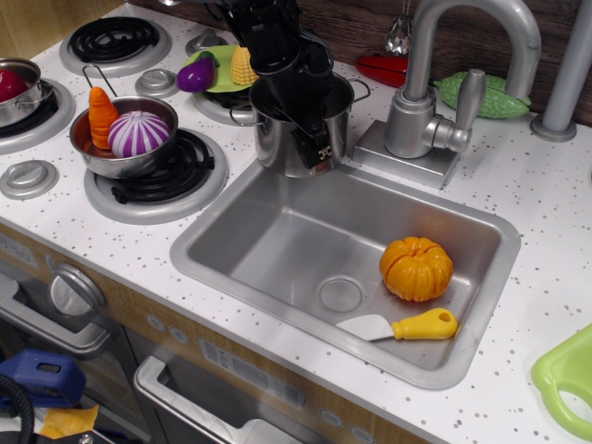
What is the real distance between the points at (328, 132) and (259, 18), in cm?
11.0
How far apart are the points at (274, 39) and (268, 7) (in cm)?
2.3
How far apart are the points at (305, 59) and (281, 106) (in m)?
0.048
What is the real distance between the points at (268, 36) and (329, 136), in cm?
10.3
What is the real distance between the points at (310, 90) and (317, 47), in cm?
3.6
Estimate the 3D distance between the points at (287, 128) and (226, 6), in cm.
14.9
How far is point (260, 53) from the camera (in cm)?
40.9
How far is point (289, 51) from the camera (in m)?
0.411
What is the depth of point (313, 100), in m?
0.450
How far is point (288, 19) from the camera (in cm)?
38.7
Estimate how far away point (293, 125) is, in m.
0.515
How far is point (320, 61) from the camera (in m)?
0.429
